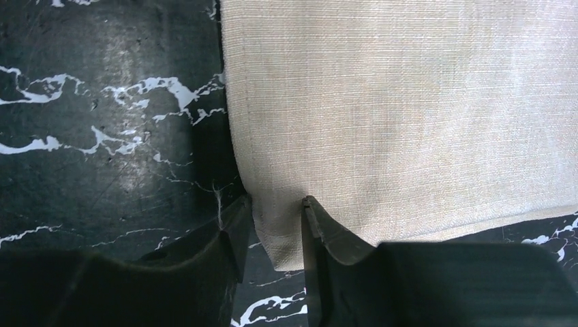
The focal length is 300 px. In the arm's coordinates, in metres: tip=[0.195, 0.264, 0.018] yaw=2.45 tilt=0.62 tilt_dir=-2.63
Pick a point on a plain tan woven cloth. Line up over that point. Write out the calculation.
Plain tan woven cloth: at (402, 100)
Spot straight below the gripper: (273, 200)
Gap right in the image ≈ 0.069 m
Gap up in the image ≈ 0.048 m
Image right, in the arm's axes = (cos(yaw), sin(yaw)) = (cos(2.45), sin(2.45)) = (-0.770, 0.638)
Image up, in the arm's axes = (-sin(yaw), cos(yaw)) = (-0.638, -0.770)
Move = gap right × image right + gap up × image up = 0.069 × (-0.770, 0.638) + 0.048 × (-0.638, -0.770) = (-0.084, 0.007) m
Target = tip + move = (0.195, 0.264) + (-0.084, 0.007) = (0.111, 0.271) m
Length of the move = √((-0.084)² + 0.007²) = 0.084 m
Lined up before the move (within 0.02 m)? 0.084 ≥ 0.02, so no
